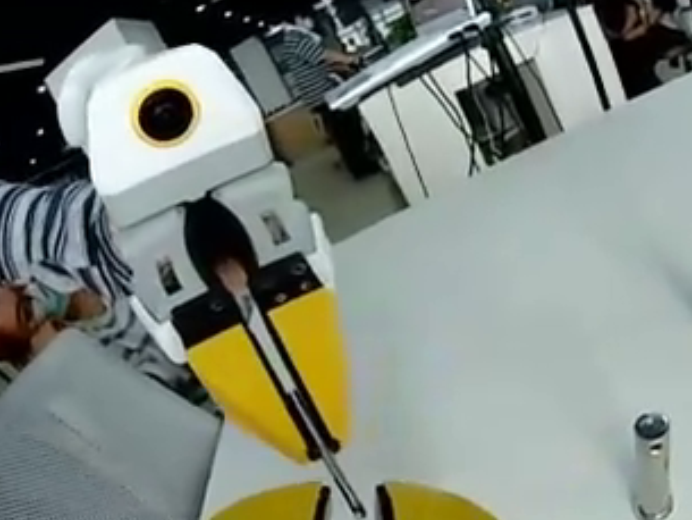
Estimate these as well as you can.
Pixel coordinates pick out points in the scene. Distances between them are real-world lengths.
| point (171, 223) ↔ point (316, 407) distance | 0.108 meters. |
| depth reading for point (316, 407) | 0.132 meters. |
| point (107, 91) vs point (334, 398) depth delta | 0.027 meters. |
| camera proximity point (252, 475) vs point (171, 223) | Point (171, 223). |
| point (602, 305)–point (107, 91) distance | 0.311 meters. |
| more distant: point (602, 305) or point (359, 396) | Point (359, 396). |
